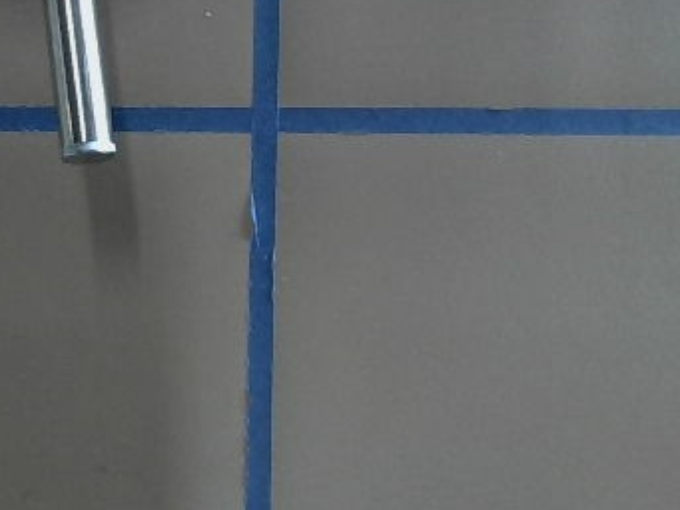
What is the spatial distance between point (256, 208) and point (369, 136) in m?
0.052

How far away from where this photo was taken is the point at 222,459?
36.3 centimetres

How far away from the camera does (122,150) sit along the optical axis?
1.162 feet

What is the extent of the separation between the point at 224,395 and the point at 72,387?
60 millimetres

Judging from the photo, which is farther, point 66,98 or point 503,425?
point 503,425

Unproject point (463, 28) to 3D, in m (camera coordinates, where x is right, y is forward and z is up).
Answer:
(0.047, 0.359, 0.087)

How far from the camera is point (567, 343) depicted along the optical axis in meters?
0.368

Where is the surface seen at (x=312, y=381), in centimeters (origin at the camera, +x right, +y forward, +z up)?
(-1.1, 36.3, -4.9)

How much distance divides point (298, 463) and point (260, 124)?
0.133 metres

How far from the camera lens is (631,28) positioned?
0.363m

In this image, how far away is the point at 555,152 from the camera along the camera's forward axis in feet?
1.193

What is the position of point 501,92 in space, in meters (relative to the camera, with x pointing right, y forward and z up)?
(0.061, 0.361, 0.063)

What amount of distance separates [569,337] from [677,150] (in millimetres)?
82

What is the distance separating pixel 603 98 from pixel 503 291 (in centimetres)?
8.3

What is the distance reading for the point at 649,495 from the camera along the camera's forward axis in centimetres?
37.2

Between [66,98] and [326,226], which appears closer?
[66,98]

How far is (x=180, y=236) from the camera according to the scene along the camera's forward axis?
0.357 meters

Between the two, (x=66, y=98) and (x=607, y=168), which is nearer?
(x=66, y=98)

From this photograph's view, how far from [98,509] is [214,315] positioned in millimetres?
90

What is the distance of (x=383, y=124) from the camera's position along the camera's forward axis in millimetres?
359

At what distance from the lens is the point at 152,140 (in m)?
0.355
